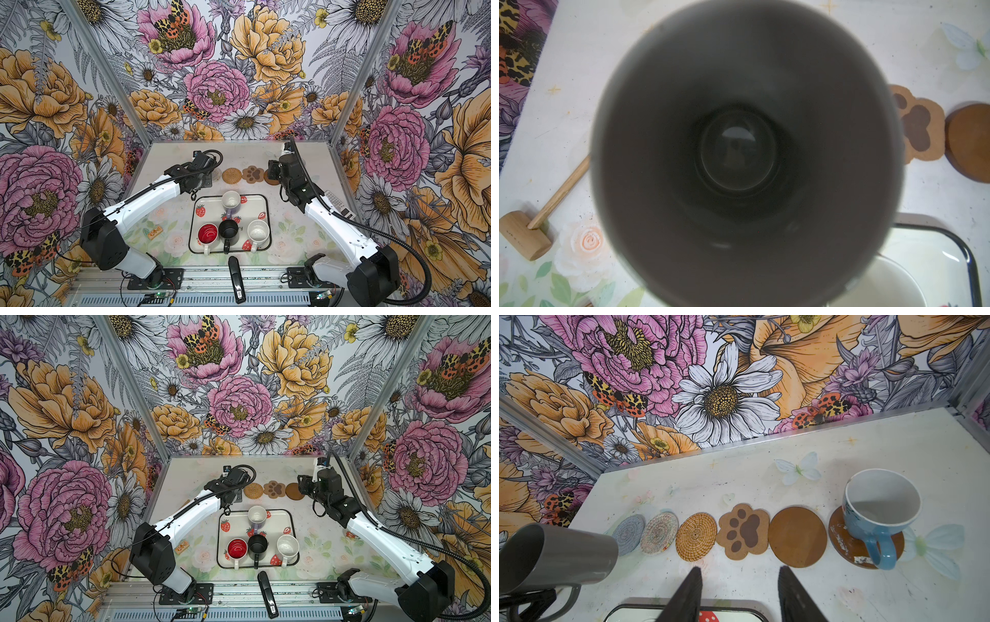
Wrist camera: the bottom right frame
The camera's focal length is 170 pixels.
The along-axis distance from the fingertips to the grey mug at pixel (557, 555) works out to 10.2 cm.
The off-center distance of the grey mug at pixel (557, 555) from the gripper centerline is 24.0 cm left.
